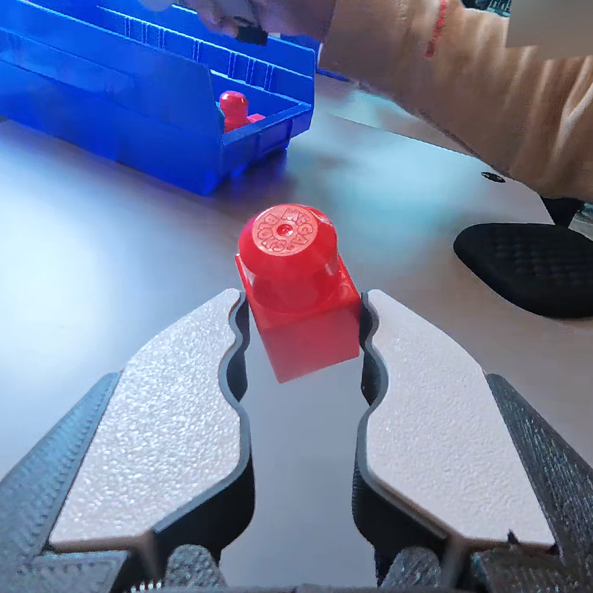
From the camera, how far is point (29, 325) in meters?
0.227

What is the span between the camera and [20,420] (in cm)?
18.4

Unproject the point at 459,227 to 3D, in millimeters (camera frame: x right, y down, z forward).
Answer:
(170, -70, 457)

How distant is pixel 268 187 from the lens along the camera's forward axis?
0.431 metres

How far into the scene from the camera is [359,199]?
18.07 inches

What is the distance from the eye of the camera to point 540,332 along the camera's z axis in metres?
0.326

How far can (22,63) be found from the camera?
0.381m

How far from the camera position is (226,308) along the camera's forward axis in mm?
115

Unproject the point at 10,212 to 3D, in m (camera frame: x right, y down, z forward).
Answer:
(-0.193, -0.056, 0.306)

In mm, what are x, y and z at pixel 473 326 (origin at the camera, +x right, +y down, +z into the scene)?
(129, 22, 313)

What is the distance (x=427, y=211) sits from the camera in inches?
18.50

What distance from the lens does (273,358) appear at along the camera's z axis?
13.2 centimetres
